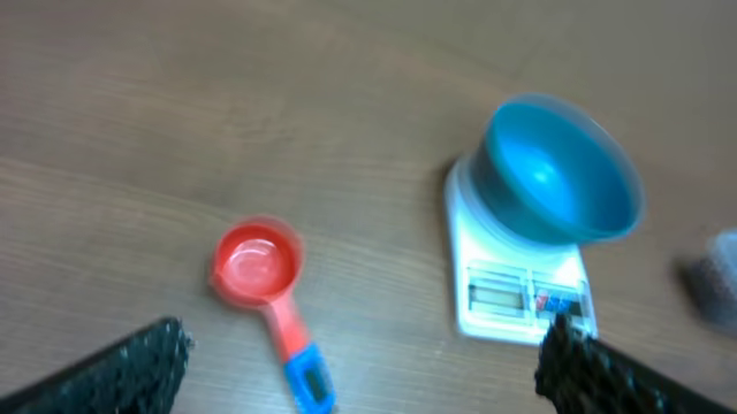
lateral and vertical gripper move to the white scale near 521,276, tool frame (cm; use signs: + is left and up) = [-15.1, -15.2]
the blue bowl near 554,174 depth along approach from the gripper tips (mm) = 341
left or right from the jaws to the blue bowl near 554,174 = right
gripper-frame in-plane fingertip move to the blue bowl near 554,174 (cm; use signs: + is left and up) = [-21.7, -8.5]
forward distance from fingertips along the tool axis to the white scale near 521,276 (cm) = 23.3
